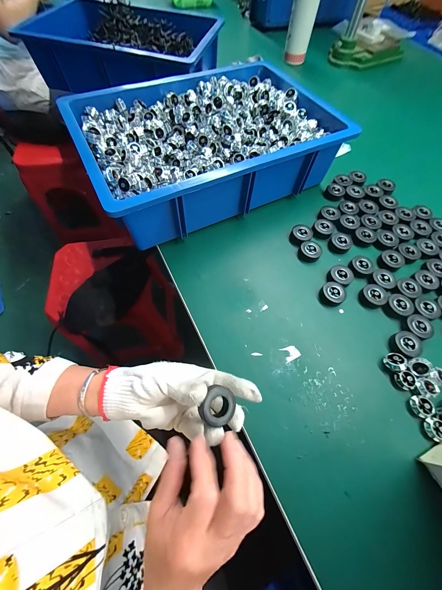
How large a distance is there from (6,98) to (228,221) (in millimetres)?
1552

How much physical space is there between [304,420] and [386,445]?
10.1 centimetres

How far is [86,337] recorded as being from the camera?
0.73m

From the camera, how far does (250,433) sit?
290 millimetres

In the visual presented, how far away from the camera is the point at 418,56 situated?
3.148 feet

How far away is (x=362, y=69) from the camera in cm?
89.6

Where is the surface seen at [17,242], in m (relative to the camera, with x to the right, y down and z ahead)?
(-1.463, -0.380, 1.657)

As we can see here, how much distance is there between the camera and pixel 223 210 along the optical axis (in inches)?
16.46

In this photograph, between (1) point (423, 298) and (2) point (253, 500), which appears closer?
(2) point (253, 500)

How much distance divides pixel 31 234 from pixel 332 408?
6.917 feet

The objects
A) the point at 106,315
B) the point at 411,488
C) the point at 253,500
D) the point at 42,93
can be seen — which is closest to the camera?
the point at 253,500

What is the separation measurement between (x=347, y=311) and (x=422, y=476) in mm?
214

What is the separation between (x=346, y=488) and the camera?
261mm

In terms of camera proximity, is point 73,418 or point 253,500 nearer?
point 253,500

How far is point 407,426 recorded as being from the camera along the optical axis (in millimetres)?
295

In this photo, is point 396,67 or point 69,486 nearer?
point 69,486

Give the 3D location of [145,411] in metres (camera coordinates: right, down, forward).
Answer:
(-0.083, 0.129, 0.254)

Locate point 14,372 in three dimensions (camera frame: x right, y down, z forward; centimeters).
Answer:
(-25.7, 9.6, 28.7)

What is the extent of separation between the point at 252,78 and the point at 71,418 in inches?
31.46

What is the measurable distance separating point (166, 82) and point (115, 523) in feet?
2.51

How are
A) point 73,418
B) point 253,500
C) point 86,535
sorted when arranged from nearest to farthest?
point 253,500 < point 86,535 < point 73,418

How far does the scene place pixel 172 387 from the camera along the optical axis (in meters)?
0.24

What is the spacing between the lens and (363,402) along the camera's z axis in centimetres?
30.6
